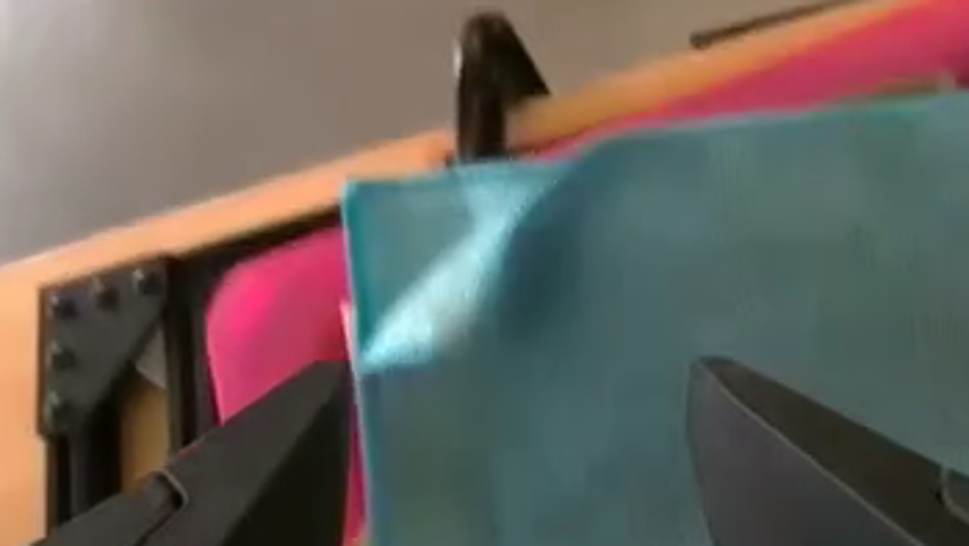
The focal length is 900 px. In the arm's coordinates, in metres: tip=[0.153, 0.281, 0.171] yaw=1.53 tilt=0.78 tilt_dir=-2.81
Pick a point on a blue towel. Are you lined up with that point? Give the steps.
Blue towel: at (779, 267)
Spot straight below the gripper: (670, 498)
Offset right in the image ≈ 0.033 m
Offset up in the image ≈ 0.054 m
Image right, in the arm's axes = (cos(yaw), sin(yaw)) = (cos(1.53), sin(1.53)) = (0.041, 0.999)
Image up, in the arm's axes = (-sin(yaw), cos(yaw)) = (-0.999, 0.041)
Move = offset right · image right + offset up · image up = 0.033 · (0.041, 0.999) + 0.054 · (-0.999, 0.041) = (-0.053, 0.035) m
New position = tip + move = (0.153, 0.281) + (-0.053, 0.035) = (0.100, 0.316) m
Distance to move = √((-0.053)² + 0.035²) = 0.064 m
Lined up (within 0.02 m)? 0.064 ≥ 0.02, so no
